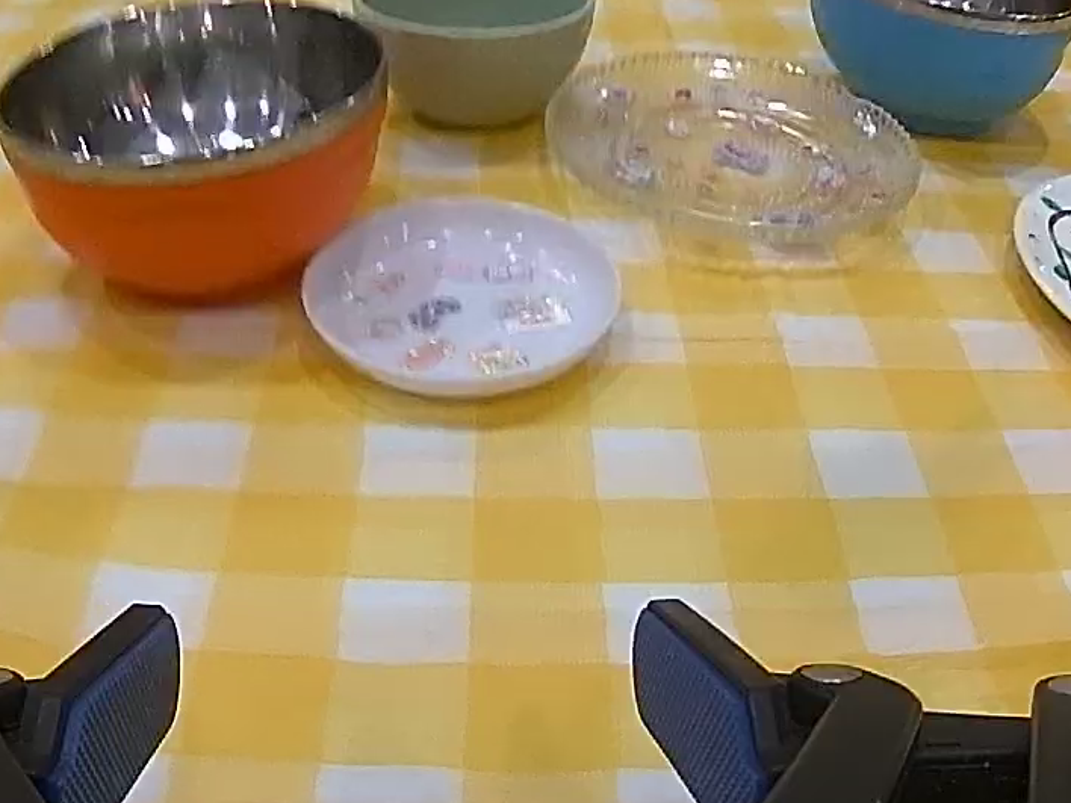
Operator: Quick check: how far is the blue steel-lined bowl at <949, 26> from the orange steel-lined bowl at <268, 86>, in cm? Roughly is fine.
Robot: 26 cm
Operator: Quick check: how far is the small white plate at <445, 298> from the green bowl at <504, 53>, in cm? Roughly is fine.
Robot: 11 cm
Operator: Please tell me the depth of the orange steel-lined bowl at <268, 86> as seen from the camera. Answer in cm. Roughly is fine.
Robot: 38 cm
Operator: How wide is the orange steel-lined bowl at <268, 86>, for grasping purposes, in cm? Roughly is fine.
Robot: 11 cm
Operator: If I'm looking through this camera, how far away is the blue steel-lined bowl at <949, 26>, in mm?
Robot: 392 mm
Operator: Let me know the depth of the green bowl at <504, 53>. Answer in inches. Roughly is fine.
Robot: 16 in
